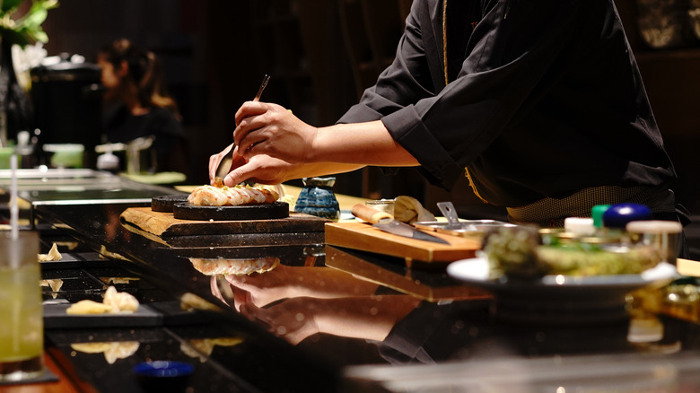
Q: How long do you think the white plate is?
A: Estimated 23cm.
Q: How far is the drinking straw from me, looking through this camera?
A: Depth: 150cm.
